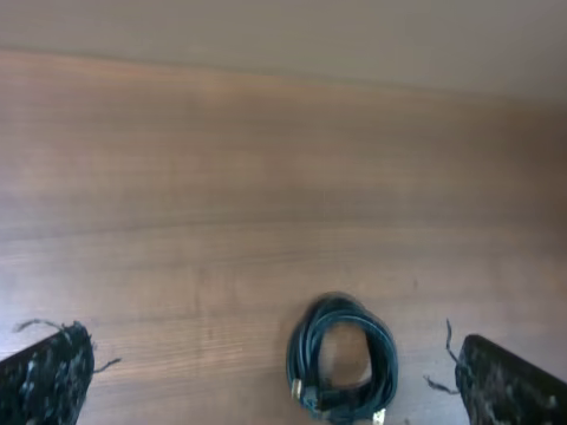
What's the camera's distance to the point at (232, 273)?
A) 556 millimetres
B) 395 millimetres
B) 395 millimetres
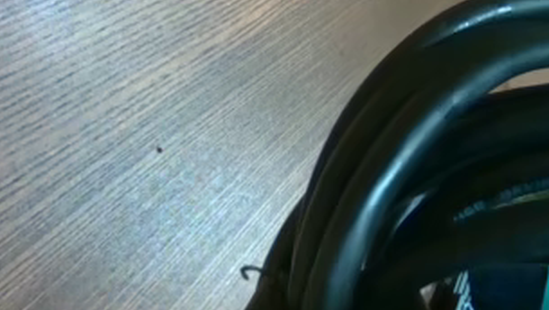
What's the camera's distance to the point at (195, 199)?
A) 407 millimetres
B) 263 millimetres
B) 263 millimetres
